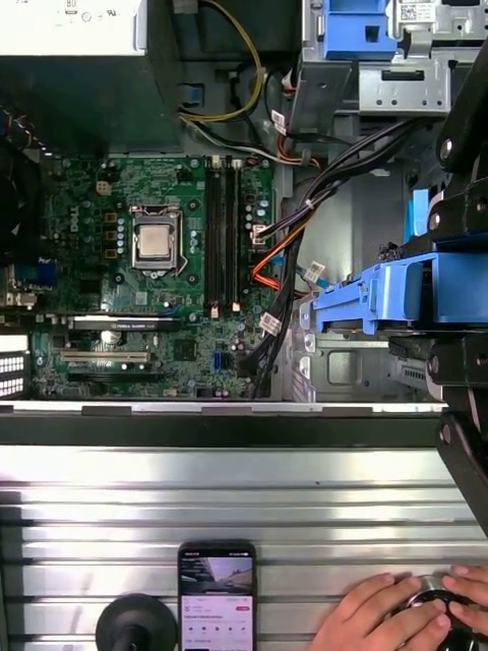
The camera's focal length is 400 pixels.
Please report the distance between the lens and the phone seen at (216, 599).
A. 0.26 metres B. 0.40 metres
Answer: B. 0.40 metres
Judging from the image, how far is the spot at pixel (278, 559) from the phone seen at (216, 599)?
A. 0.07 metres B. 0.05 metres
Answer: A. 0.07 metres
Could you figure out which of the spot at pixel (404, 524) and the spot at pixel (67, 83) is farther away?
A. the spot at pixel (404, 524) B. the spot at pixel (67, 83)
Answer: A. the spot at pixel (404, 524)
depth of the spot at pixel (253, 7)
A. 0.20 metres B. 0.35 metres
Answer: B. 0.35 metres
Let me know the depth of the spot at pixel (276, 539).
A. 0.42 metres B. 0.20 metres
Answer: A. 0.42 metres
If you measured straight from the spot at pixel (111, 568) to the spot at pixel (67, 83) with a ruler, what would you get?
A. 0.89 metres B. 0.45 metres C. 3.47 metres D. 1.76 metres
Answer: B. 0.45 metres
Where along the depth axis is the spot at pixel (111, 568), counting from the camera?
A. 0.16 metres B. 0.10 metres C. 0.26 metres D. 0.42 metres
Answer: D. 0.42 metres
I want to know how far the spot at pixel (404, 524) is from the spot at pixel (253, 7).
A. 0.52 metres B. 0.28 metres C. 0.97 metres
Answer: A. 0.52 metres
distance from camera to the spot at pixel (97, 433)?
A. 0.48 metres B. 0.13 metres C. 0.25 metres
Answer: C. 0.25 metres
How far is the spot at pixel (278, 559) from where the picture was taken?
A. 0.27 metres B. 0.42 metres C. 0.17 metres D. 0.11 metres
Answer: B. 0.42 metres
